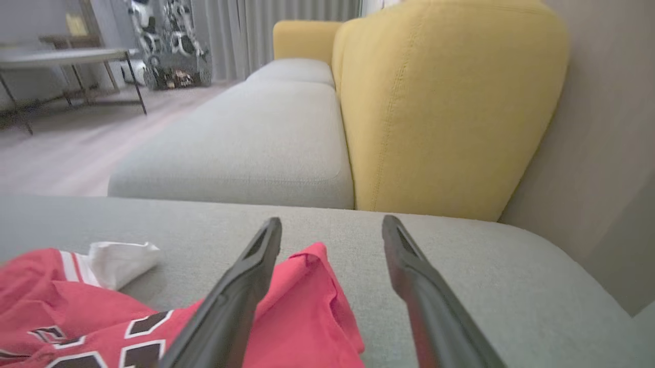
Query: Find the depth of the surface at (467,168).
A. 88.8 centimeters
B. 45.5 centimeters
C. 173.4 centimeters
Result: B
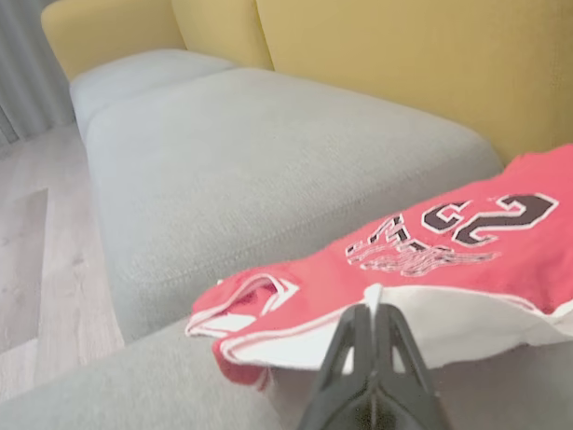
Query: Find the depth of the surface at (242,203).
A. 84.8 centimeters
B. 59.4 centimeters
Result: B
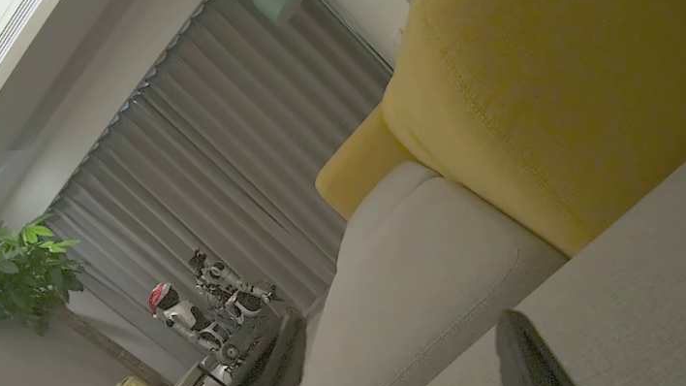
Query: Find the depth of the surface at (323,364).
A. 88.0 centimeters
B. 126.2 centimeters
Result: A
